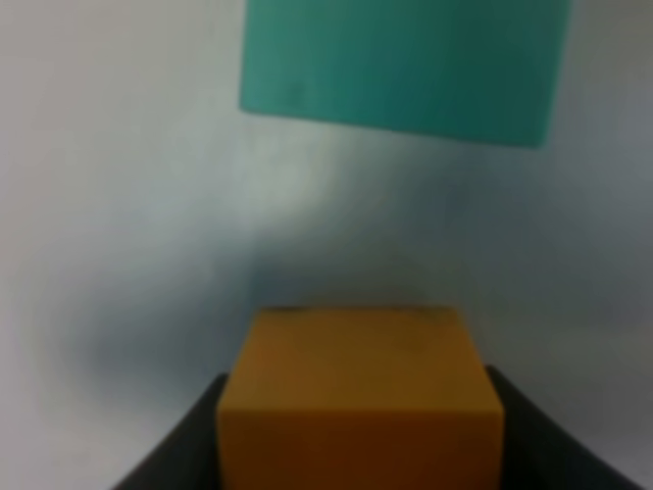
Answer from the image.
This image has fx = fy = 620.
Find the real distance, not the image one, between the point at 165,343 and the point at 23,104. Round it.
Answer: 6 cm
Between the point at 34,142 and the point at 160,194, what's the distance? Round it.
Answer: 3 cm
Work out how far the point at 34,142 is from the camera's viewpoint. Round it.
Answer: 13 cm
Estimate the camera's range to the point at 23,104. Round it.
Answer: 13 cm
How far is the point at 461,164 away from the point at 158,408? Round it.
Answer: 8 cm
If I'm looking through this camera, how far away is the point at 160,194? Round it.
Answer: 13 cm
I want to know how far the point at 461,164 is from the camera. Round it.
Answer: 12 cm
